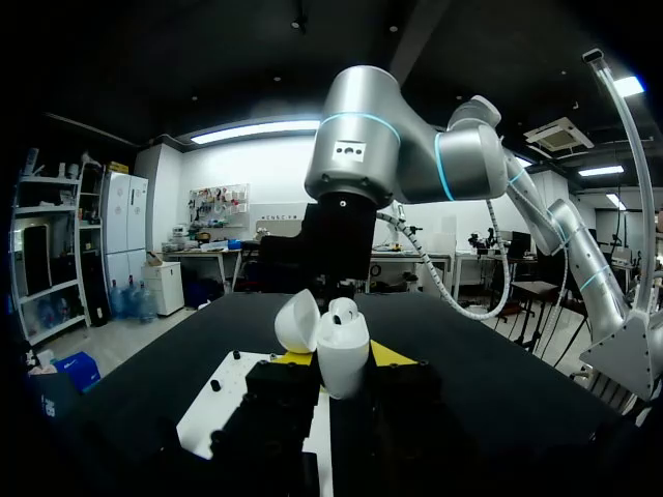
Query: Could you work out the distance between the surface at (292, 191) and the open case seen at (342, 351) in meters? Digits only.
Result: 3.17
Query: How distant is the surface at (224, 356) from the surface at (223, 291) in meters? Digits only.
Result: 2.73
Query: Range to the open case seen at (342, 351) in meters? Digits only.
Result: 0.10
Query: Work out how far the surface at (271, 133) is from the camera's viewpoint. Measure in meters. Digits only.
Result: 2.79
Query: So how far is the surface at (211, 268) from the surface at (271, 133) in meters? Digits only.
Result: 2.24
